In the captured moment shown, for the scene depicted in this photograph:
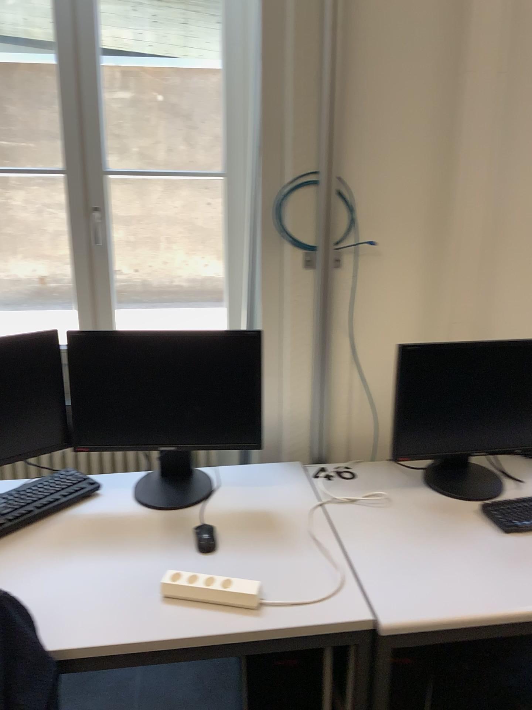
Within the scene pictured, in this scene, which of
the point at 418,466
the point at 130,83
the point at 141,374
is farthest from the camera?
the point at 130,83

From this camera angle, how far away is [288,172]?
1.88m

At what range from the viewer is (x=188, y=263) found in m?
4.28

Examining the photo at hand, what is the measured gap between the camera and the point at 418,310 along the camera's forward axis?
2.08 metres

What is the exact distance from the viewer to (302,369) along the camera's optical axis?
80.7 inches

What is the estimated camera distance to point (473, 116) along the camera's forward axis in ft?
6.16

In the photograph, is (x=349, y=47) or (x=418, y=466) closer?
(x=349, y=47)

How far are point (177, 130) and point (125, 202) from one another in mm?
628

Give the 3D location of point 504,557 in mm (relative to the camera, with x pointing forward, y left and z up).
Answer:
(1504, -611, -537)

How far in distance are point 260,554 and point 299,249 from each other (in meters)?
0.97

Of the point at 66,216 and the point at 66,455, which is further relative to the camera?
the point at 66,216

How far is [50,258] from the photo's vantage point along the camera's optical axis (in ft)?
13.8

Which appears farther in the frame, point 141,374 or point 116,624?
point 141,374

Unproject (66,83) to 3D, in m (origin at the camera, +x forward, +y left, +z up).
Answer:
(2.22, 0.75, 1.00)

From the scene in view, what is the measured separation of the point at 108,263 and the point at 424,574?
1.69 m

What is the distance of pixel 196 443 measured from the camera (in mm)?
1750

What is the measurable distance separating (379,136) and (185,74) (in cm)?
259

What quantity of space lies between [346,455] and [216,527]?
2.25 ft

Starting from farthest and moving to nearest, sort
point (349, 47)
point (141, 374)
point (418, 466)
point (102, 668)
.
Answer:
point (418, 466) > point (349, 47) > point (141, 374) > point (102, 668)

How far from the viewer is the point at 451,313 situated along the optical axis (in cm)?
207

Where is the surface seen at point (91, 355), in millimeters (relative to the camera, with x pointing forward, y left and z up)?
(1688, 497, -22)

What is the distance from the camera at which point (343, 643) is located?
4.32 feet

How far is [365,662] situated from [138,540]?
641 millimetres
